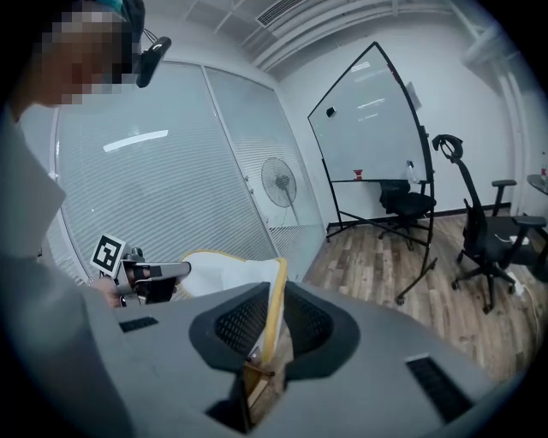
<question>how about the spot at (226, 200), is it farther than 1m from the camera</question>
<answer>no</answer>
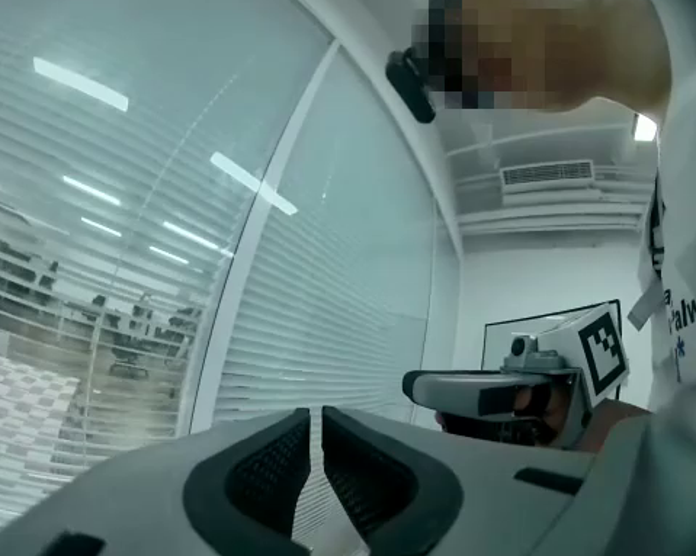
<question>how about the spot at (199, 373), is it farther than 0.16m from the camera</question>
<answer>yes</answer>
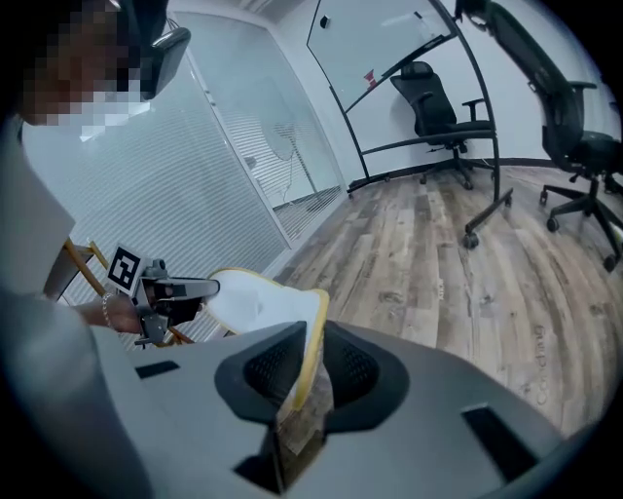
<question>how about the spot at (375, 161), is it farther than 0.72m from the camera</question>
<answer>yes</answer>
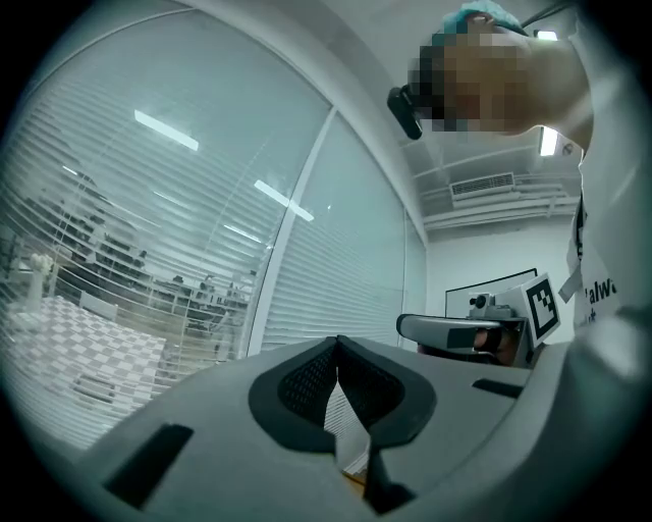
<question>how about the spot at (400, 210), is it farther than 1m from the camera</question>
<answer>yes</answer>
